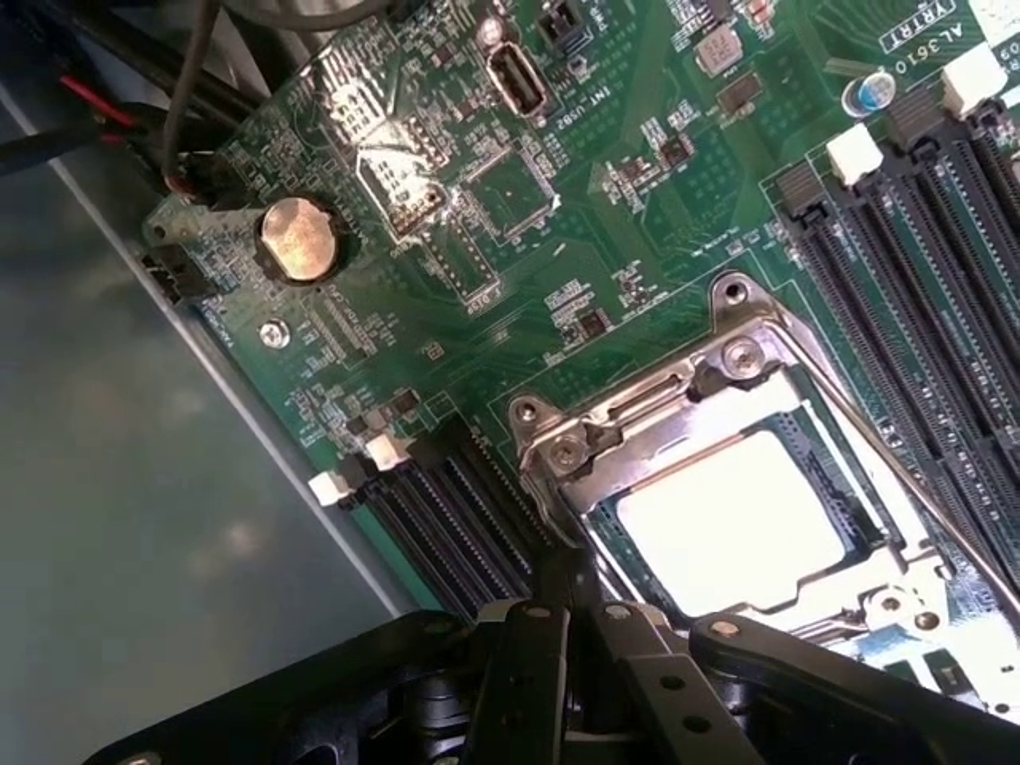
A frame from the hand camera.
Query: If this photo were cut into a left photo and a right photo, which one, left or right, would the cover @ (670,400) mostly fit into?
Result: right
Query: If this photo were flipped vertically, which side would the chip @ (732,517) be on, right or left?
Result: right
